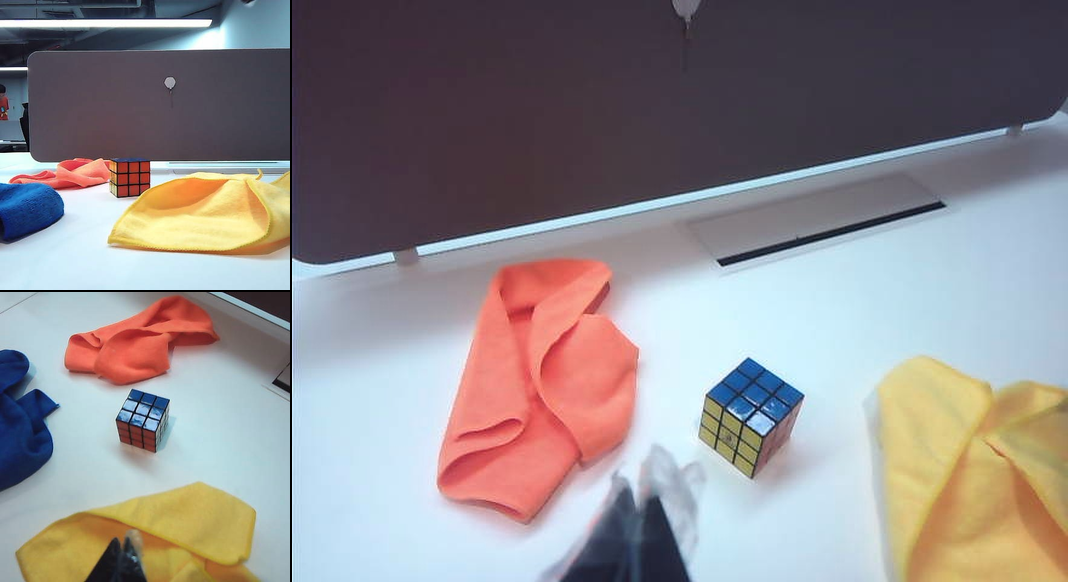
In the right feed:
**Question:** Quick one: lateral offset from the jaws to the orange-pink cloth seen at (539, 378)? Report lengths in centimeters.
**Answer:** Left by 11.5 centimetres

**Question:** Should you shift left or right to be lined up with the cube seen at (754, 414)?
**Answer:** Right

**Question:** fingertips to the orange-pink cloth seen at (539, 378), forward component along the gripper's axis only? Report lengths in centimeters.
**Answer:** 29.0 centimetres

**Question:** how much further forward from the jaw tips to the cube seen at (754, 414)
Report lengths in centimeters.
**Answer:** 25.7 centimetres

